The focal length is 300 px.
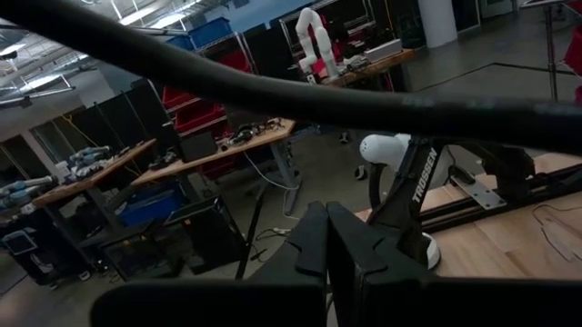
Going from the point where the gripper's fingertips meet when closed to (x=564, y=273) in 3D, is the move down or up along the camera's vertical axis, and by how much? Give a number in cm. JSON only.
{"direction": "down", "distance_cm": 17.5}

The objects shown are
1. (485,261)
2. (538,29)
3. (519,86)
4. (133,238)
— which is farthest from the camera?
(538,29)

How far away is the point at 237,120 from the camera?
10.999ft

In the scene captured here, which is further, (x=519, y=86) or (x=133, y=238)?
(x=519, y=86)

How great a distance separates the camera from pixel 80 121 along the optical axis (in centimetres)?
435.8

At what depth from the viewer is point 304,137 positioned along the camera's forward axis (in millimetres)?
4898

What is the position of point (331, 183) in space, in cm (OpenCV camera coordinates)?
(40.4, 18.7, 310.1)

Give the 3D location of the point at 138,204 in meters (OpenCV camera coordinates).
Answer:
(-1.609, 0.404, 3.056)

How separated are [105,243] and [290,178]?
70.94 inches

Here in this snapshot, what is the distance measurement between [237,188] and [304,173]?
0.95 meters

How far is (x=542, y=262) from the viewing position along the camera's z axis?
559 mm

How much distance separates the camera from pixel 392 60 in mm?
2409

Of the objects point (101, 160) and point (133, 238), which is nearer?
point (133, 238)

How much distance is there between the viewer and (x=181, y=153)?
9.876 feet

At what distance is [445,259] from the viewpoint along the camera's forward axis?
2.139ft

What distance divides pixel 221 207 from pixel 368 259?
7.996 feet

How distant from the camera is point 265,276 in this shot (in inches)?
2.29

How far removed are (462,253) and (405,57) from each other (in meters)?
2.13

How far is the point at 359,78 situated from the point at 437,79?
2.66 metres

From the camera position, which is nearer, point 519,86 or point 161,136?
point 519,86

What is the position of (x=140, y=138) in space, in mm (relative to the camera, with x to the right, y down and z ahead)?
(-2182, -396, 4195)

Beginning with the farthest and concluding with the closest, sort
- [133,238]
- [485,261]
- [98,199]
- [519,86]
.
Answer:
[519,86]
[98,199]
[133,238]
[485,261]

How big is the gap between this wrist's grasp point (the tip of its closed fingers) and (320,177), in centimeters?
323.9

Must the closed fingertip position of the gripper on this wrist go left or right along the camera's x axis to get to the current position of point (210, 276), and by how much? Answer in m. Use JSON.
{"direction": "left", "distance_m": 0.695}

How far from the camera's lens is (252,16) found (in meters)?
4.31

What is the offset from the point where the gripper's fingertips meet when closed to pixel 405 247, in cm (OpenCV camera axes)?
(13.8, 8.9, 27.8)

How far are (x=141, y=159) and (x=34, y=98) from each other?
8.115 feet
